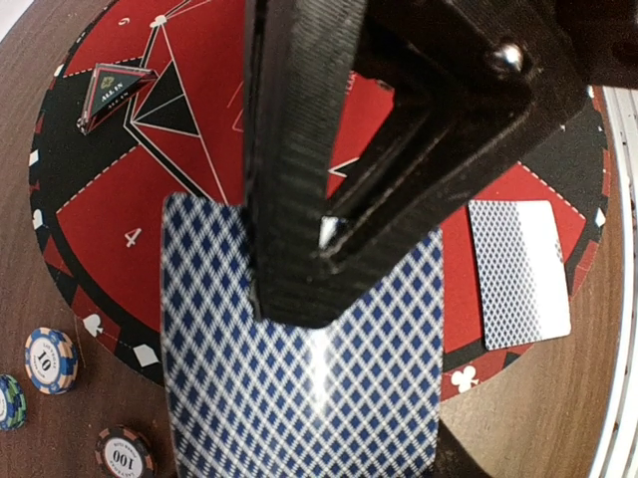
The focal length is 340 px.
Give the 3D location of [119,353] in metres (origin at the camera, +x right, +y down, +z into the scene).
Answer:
(-0.118, 0.059, 0.159)

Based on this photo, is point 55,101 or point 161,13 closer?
point 55,101

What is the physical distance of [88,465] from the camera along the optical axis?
143 millimetres

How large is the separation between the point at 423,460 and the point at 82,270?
20.6 cm

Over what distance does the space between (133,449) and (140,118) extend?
0.21m

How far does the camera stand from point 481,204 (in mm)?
180

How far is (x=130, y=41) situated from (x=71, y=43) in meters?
0.09

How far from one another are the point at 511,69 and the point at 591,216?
0.21 meters

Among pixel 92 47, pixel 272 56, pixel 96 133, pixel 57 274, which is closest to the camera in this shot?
pixel 272 56

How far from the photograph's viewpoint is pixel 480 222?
0.18 metres

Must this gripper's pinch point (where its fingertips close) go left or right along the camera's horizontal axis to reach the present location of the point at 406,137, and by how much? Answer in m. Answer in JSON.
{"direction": "right", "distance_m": 0.017}

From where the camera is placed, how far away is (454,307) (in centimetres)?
16.9

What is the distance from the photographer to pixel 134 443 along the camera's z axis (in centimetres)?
14.0

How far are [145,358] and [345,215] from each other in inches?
5.97

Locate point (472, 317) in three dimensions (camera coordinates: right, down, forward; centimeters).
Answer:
(7.7, 3.7, 16.7)

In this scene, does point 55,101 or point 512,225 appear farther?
point 55,101

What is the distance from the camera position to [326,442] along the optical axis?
0.06 m

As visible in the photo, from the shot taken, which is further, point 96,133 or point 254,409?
point 96,133

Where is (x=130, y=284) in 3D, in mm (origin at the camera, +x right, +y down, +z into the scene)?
(-113, 20, 168)

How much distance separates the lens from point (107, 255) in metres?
0.17

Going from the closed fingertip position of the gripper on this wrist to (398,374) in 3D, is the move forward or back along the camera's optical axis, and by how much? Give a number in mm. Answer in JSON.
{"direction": "back", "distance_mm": 31}

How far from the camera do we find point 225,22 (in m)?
0.21

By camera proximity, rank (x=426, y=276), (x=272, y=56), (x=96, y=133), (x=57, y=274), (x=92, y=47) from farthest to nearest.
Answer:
(x=92, y=47) > (x=96, y=133) > (x=57, y=274) > (x=426, y=276) > (x=272, y=56)

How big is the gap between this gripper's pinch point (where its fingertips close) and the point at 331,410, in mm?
42

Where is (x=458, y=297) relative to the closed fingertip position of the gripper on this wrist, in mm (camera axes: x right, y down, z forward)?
(69, -27, 77)

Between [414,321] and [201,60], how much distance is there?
0.765 ft

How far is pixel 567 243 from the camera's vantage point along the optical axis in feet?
0.58
